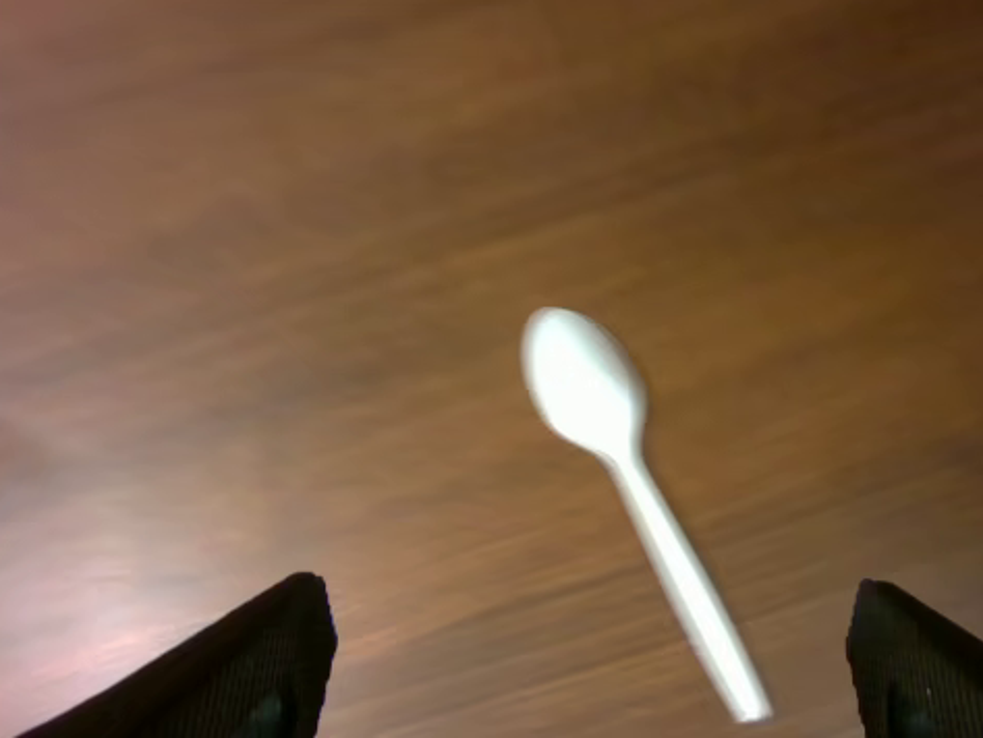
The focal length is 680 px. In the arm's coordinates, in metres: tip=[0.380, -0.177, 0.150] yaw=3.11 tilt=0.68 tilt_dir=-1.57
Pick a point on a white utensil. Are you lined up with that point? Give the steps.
White utensil: pixel (583, 384)
Where the gripper would land if it went straight down: (602, 565)
Offset right in the image ≈ -0.008 m
Offset up in the image ≈ 0.069 m
Image right, in the arm's axes = (cos(yaw), sin(yaw)) = (cos(3.11), sin(3.11)) = (-1.000, 0.032)
Image up, in the arm's axes = (-sin(yaw), cos(yaw)) = (-0.032, -1.000)
Move = offset right × image right + offset up × image up = -0.008 × (-1.000, 0.032) + 0.069 × (-0.032, -1.000) = (0.006, -0.069) m
Goal = tip + move = (0.380, -0.177) + (0.006, -0.069) = (0.386, -0.246) m
Length of the move = √(0.006² + (-0.069)²) = 0.069 m
Lined up (within 0.02 m)? 0.069 ≥ 0.02, so no
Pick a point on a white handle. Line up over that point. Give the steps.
White handle: pixel (704, 616)
Where the gripper would land if it went straight down: (602, 565)
Offset right in the image ≈ 0.037 m
Offset up in the image ≈ -0.017 m
Image right, in the arm's axes = (cos(yaw), sin(yaw)) = (cos(3.11), sin(3.11)) = (-1.000, 0.032)
Image up, in the arm's axes = (-sin(yaw), cos(yaw)) = (-0.032, -1.000)
Move = offset right × image right + offset up × image up = 0.037 × (-1.000, 0.032) + (-0.017) × (-0.032, -1.000) = (-0.036, 0.018) m
Goal = tip + move = (0.380, -0.177) + (-0.036, 0.018) = (0.344, -0.159) m
Length of the move = √((-0.036)² + 0.018²) = 0.040 m
Lined up before the move (within 0.02 m)? 0.040 ≥ 0.02, so no
